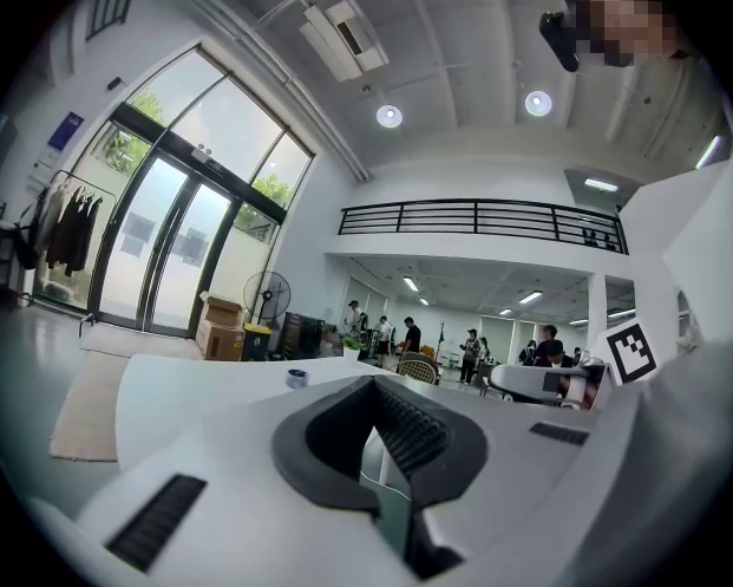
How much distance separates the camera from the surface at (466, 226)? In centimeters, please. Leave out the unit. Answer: 285.2
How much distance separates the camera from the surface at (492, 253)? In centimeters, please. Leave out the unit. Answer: 238.9
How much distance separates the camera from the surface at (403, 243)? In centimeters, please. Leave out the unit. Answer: 313.4
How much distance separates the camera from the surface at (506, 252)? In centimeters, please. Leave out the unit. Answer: 228.0
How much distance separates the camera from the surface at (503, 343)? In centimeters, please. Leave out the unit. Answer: 553.2
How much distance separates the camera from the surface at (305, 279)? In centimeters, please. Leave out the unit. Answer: 360.3
